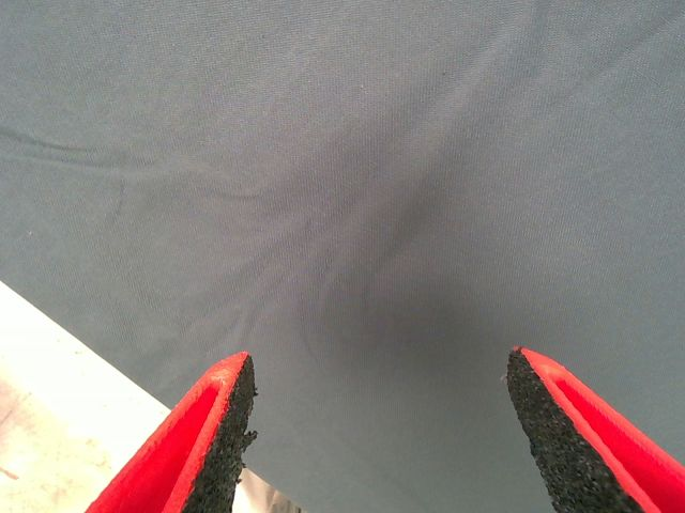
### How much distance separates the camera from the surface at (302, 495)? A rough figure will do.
Estimated at 29 cm.

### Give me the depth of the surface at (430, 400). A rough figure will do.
I'd estimate 24 cm.

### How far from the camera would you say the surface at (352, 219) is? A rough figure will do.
The camera is 19 cm from the surface at (352, 219).

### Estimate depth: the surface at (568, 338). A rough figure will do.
The surface at (568, 338) sits about 22 cm away.

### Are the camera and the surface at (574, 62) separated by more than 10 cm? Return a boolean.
True

